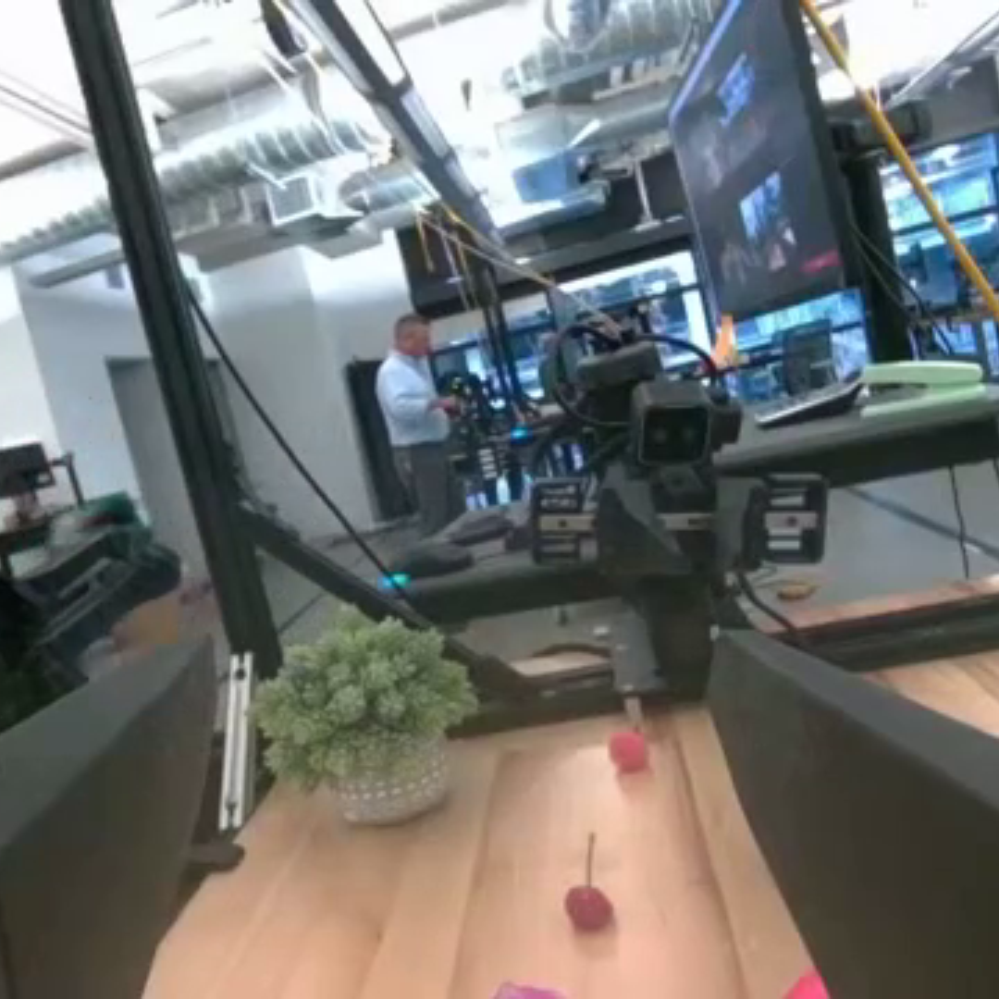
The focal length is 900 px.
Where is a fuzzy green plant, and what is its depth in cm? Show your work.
Pixel: (364, 695)
Endpoints: (268, 762), (440, 637)
Span in the image = sqrt((440 - 268)^2 + (762 - 637)^2) = 213 px
True span ≈ 14.7 cm
Distance from the camera = focal length * true span / span in the image = 900 * 14.7 / 213 = 62.1 cm
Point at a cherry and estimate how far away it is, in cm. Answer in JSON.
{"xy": [586, 903], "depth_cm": 47.7}
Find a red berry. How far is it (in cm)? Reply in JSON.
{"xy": [631, 753], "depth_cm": 63.6}
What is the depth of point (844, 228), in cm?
91.1
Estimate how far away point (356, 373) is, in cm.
562.0
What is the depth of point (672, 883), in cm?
48.3
